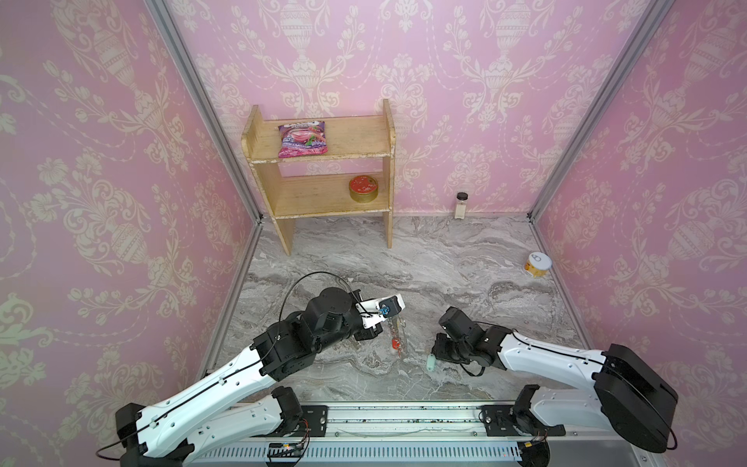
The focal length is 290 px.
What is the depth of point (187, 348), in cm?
82.7
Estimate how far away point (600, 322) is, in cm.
90.6
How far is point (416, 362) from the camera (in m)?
0.84
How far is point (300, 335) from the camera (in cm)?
51.1
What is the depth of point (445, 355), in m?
0.76
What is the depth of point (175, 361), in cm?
78.5
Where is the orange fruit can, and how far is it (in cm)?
(537, 264), 100.6 cm
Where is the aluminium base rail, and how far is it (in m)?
(361, 419), 0.763 m
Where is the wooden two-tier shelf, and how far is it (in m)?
(289, 200), 0.985 m
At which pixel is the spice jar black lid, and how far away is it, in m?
(460, 207), 1.181 m
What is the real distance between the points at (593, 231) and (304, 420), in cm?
103.1
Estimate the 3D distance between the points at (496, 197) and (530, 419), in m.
0.83
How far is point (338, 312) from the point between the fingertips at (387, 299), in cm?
21.4
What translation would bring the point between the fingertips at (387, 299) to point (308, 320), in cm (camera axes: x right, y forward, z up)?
-13.7, -18.3, 0.2
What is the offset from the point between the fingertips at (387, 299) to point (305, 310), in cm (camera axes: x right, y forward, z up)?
-14.1, -18.1, 1.7
